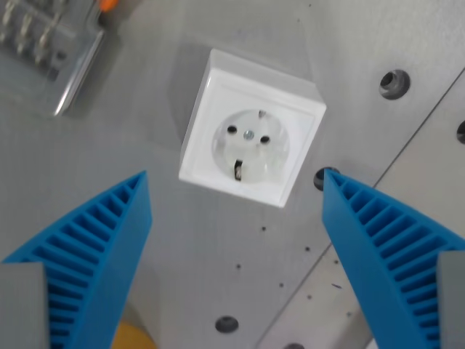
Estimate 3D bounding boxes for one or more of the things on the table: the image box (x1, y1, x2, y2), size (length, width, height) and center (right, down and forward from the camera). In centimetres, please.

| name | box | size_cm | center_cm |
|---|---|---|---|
| white power socket | [179, 49, 326, 207] | [6.3, 6.2, 5.1] | [0.8, -2.8, 24.6] |

